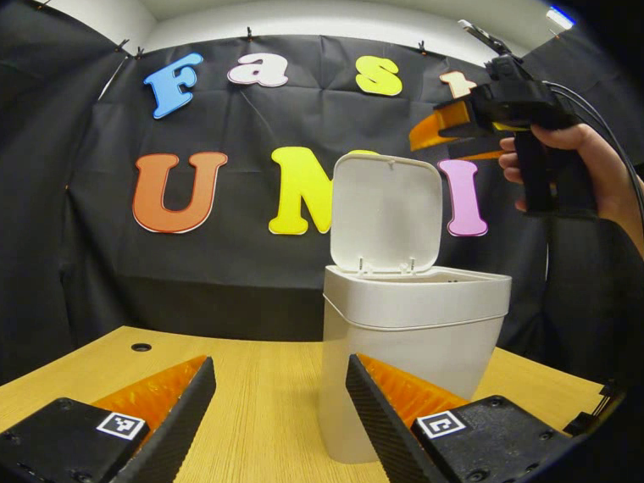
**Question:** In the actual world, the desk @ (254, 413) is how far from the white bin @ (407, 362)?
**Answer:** around 297 millimeters

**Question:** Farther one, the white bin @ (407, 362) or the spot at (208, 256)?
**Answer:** the spot at (208, 256)

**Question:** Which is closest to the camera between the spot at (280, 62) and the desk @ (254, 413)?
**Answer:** the desk @ (254, 413)

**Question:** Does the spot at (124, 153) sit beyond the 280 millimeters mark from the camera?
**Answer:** yes

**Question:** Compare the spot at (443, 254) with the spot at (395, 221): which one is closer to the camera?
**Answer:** the spot at (395, 221)

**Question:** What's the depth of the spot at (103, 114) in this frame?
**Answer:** around 636 millimeters

